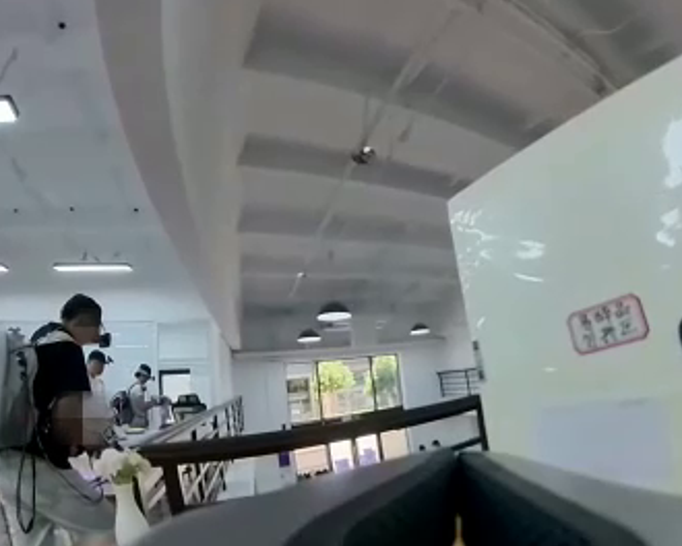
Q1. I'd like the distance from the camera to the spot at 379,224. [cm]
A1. 545.5 centimeters

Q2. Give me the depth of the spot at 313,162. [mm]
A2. 3956 millimeters

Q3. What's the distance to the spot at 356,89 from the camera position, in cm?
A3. 270.7 centimeters

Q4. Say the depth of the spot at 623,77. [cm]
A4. 189.9 centimeters

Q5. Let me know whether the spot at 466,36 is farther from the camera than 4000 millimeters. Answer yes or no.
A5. no

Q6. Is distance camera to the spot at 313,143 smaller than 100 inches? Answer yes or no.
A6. no

